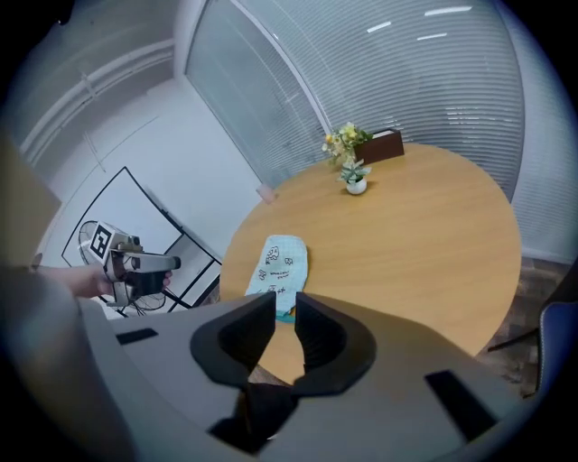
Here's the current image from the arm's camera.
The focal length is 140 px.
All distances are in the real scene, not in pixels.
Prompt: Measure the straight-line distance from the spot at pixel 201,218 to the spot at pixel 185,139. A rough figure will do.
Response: Roughly 1.0 m.

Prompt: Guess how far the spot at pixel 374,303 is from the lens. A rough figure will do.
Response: Roughly 0.2 m.

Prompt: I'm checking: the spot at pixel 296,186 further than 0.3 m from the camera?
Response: Yes.

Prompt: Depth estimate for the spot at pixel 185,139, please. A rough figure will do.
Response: Roughly 1.3 m.

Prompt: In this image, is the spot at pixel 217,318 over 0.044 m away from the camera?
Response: Yes.

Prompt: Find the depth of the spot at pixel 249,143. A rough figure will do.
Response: Roughly 1.4 m.

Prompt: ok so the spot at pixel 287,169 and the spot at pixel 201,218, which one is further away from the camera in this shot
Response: The spot at pixel 201,218.

